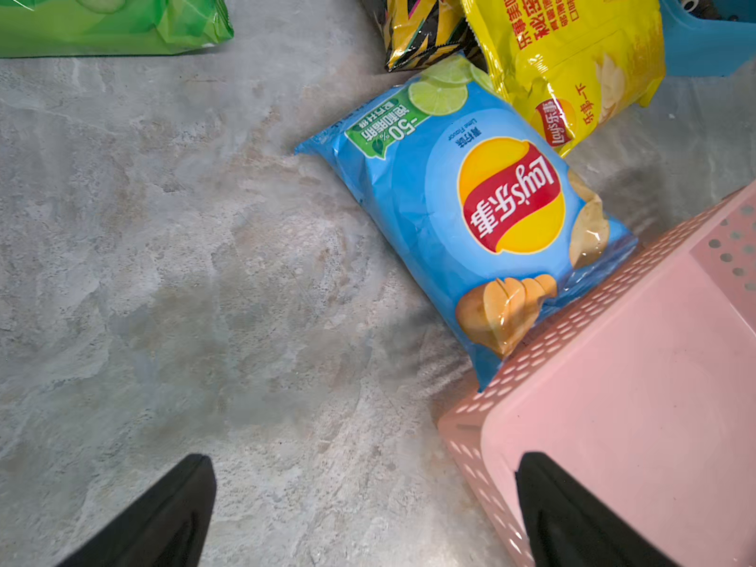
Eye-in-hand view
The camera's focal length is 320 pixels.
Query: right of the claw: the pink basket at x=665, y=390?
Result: yes
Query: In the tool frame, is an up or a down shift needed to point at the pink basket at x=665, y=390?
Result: Move down.
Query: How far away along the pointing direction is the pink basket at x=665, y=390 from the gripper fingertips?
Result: 13.4cm along the approach axis.
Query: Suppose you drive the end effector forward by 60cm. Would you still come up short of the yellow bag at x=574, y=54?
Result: no
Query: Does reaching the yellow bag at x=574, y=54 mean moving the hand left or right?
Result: Should be right.
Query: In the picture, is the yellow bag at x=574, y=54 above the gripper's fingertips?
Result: Yes.
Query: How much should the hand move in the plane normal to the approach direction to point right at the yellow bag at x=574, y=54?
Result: The gripper should go 17.5cm to the right and 13.2cm up.
